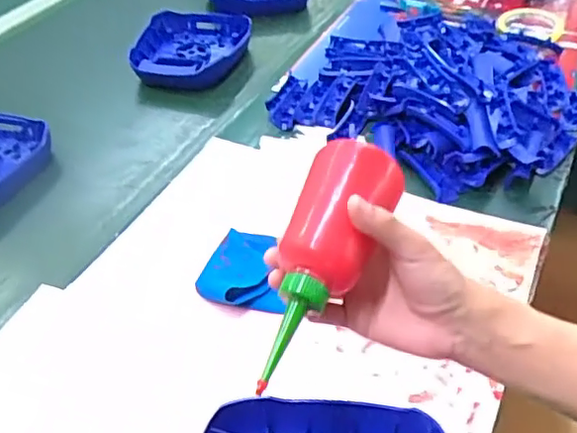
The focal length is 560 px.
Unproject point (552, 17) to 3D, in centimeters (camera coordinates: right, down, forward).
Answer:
(41.8, -31.5, 89.1)

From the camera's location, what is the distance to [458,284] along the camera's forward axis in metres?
0.364

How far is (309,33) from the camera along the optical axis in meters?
0.930

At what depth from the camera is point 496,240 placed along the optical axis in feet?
1.892

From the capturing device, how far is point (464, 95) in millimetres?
665

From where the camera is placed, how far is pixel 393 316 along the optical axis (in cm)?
38.0

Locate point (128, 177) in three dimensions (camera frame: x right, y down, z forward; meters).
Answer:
(-0.193, -0.046, 0.671)

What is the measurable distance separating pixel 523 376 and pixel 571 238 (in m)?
1.078

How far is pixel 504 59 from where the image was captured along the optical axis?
767 mm

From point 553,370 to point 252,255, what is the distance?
0.281m

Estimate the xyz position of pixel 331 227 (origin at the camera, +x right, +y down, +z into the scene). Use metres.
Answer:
(0.026, 0.007, 0.345)

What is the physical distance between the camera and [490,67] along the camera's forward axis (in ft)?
2.522

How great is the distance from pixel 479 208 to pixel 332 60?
1.053 feet

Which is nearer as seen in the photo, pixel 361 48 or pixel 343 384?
pixel 343 384

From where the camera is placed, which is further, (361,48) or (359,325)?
(361,48)

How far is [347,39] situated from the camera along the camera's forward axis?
0.841 meters

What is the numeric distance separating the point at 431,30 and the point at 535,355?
1.934 ft

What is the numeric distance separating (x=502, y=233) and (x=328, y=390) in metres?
0.249

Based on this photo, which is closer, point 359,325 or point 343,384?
point 359,325

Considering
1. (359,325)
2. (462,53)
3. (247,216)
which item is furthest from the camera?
(462,53)

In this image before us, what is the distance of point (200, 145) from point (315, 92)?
0.550 ft

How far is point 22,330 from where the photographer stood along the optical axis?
1.713 ft

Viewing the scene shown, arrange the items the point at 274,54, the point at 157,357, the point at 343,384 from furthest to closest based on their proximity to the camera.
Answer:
the point at 274,54 > the point at 157,357 > the point at 343,384
